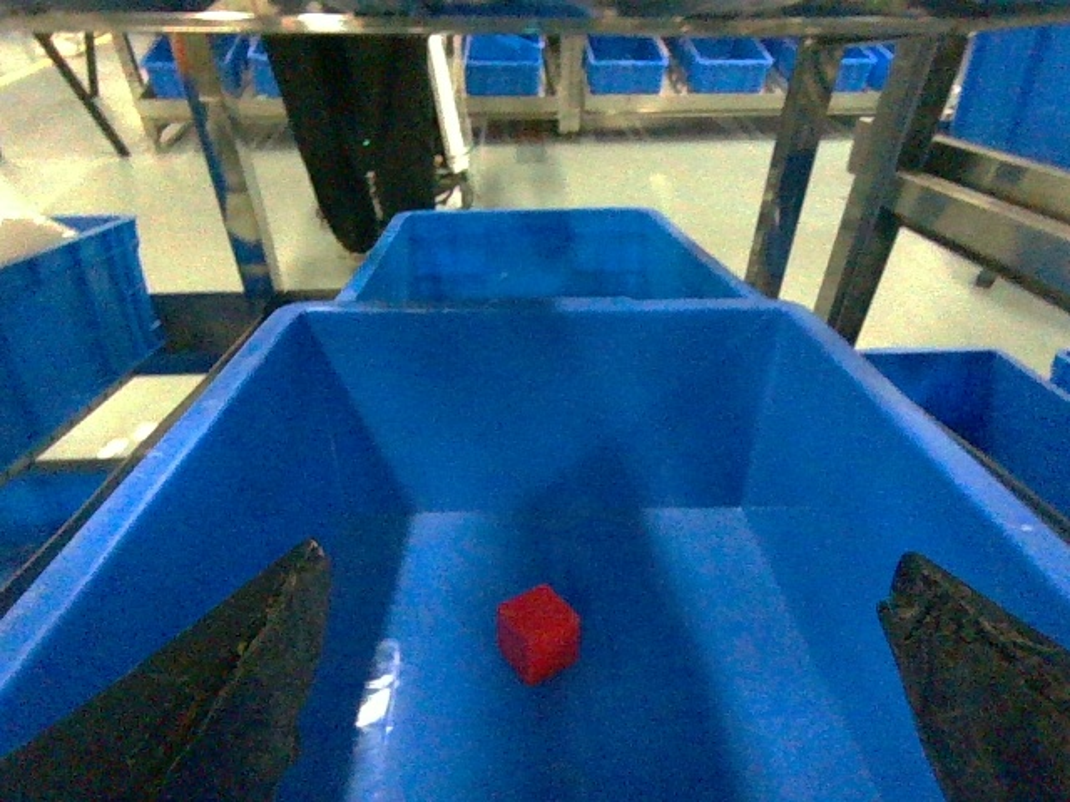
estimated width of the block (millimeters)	50
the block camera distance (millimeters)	377
